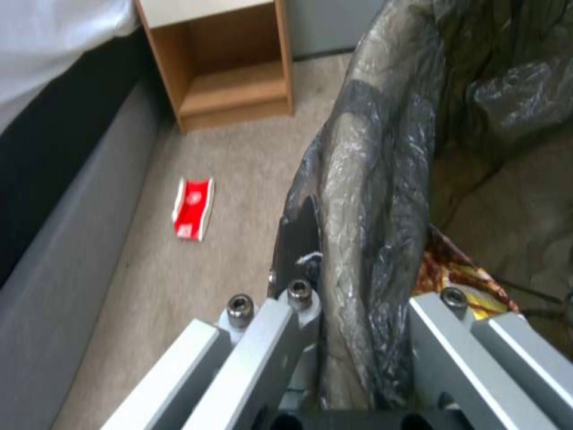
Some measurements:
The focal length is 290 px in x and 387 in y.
The red-and-white packet seen at [191, 211]: how long in cm?
Around 14.8 cm, longest side.
